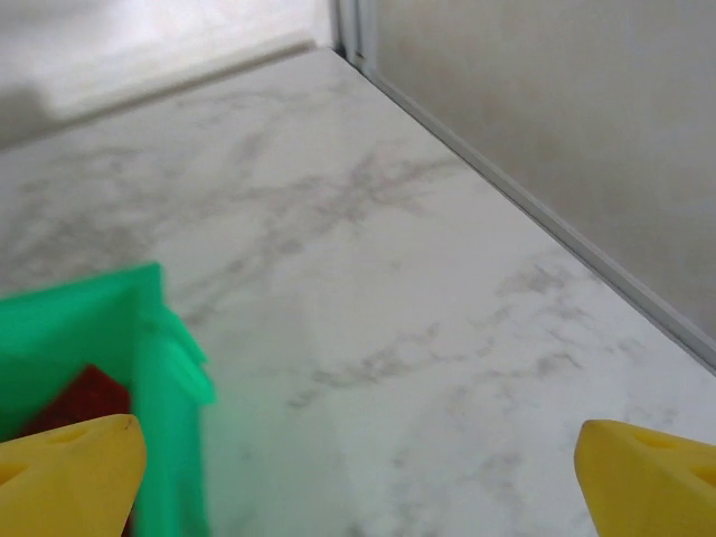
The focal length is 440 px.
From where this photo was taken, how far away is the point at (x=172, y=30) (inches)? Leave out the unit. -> 16.4
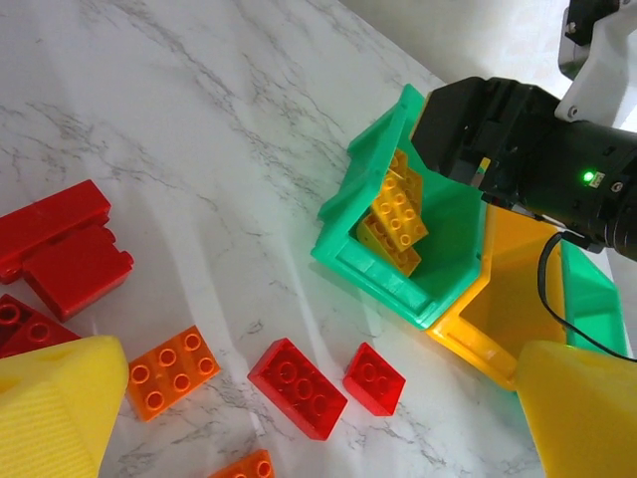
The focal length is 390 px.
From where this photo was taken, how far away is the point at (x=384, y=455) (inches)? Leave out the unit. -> 11.6
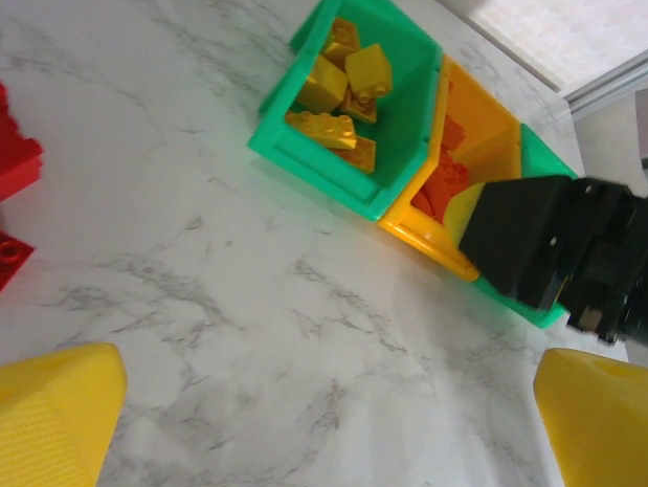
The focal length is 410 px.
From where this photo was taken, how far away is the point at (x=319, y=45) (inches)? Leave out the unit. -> 11.1
